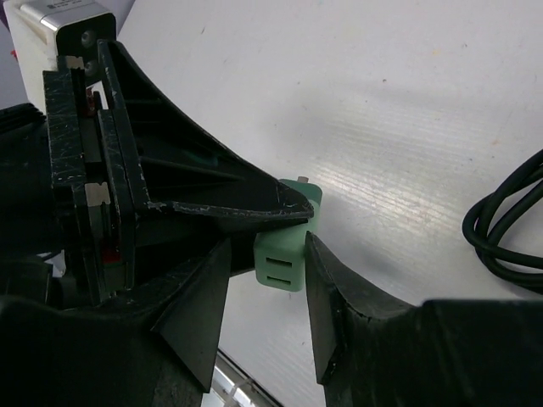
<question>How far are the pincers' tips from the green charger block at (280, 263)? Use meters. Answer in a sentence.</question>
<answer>The gap from the gripper tips to the green charger block at (280, 263) is around 0.013 meters.</answer>
